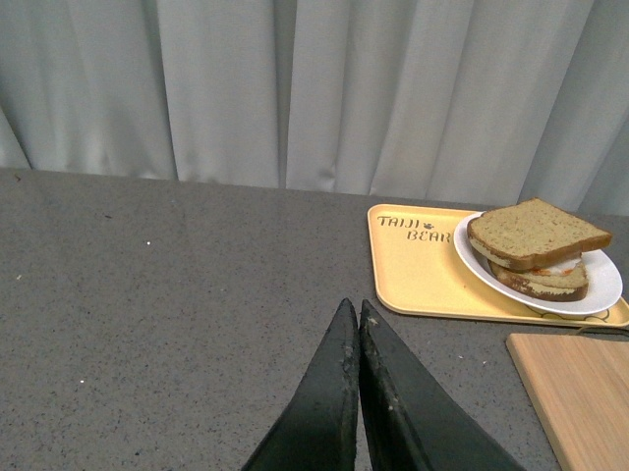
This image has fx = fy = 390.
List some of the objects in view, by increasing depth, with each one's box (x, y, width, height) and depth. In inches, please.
- wooden cutting board: [507, 334, 122, 137], 14.7 in
- bread sandwich: [467, 198, 145, 103], 18.2 in
- white plate: [454, 213, 168, 104], 19.0 in
- yellow tray: [368, 204, 261, 123], 20.5 in
- gray curtain: [0, 0, 629, 215], 22.6 in

